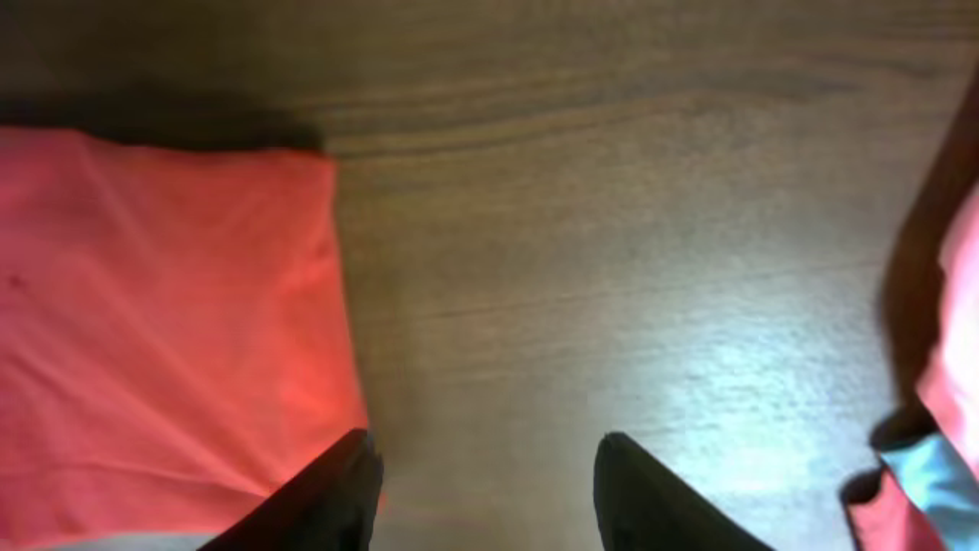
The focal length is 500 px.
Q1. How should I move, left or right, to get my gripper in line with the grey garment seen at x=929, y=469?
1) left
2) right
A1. 2) right

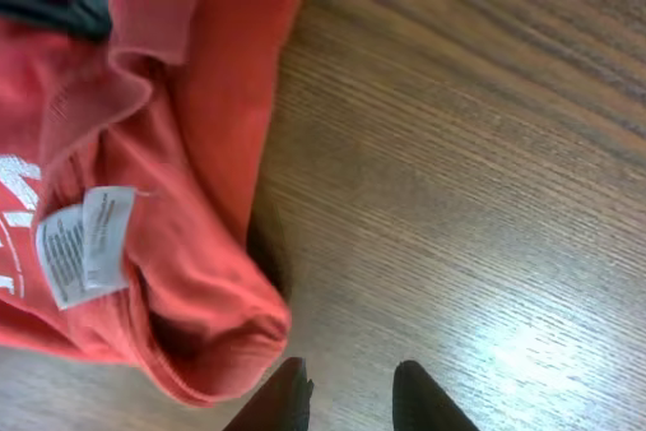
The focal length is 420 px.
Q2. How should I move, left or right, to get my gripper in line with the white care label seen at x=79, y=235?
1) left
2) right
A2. 1) left

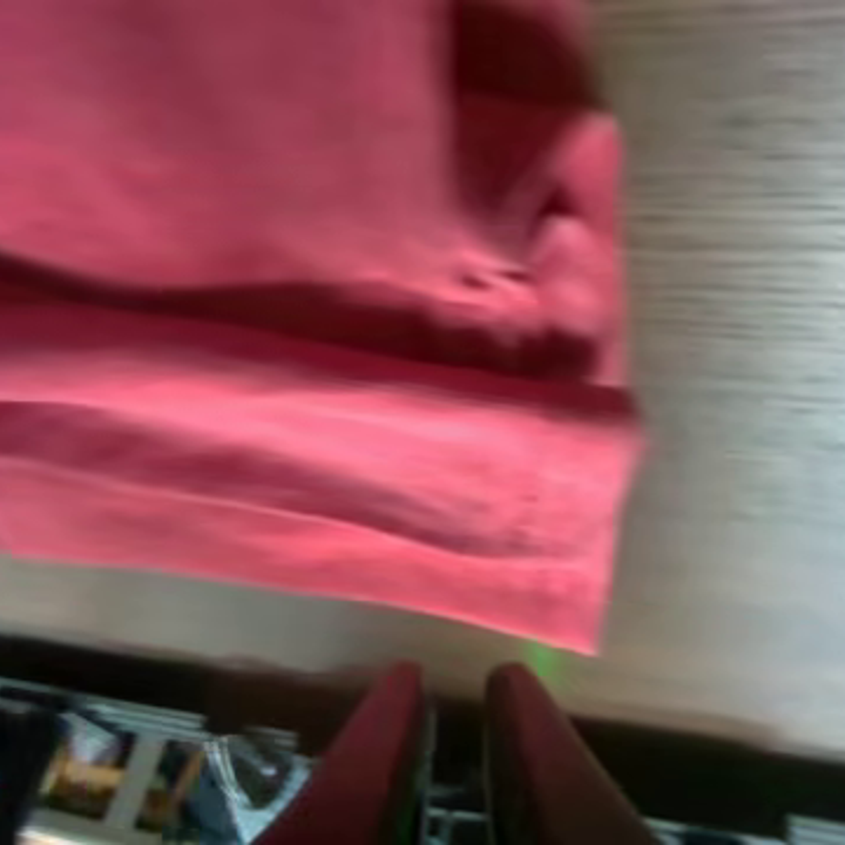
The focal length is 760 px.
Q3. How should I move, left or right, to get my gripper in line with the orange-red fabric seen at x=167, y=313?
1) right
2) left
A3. 2) left

